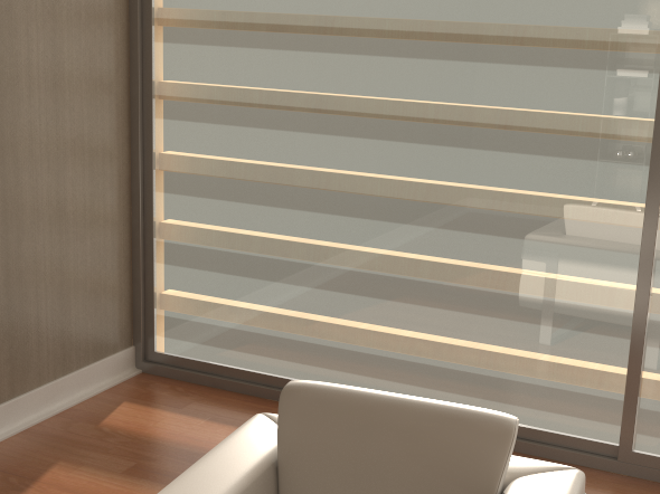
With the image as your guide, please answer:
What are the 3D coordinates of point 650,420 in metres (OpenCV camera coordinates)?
(1.17, 0.64, 3.56)

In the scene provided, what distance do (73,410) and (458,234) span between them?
5.67 feet

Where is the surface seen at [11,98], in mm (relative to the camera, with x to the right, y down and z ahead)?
(-1159, -541, 3697)

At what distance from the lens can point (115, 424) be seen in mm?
3987

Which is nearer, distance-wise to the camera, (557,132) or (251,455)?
(251,455)

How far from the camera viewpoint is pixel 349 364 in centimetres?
411

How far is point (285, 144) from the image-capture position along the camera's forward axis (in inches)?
159

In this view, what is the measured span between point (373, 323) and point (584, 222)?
0.97m

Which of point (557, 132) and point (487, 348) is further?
point (487, 348)

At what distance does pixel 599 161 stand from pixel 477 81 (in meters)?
0.54

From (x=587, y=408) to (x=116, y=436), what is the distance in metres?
1.81

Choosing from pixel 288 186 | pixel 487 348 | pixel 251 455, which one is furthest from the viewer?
pixel 288 186

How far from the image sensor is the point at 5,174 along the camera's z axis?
3.72 meters

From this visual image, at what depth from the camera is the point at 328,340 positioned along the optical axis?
13.5 feet

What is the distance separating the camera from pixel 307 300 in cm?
414

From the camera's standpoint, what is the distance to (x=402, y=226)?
388 cm

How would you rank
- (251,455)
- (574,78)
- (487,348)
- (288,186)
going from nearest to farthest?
(251,455)
(574,78)
(487,348)
(288,186)

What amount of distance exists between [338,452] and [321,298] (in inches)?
70.6

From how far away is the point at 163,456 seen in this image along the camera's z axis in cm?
371

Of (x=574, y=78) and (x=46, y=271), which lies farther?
(x=46, y=271)

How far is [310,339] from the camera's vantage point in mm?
4169

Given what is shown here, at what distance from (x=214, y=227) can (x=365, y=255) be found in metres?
0.71

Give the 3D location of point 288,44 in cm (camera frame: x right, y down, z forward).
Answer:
(-16, -80, 395)
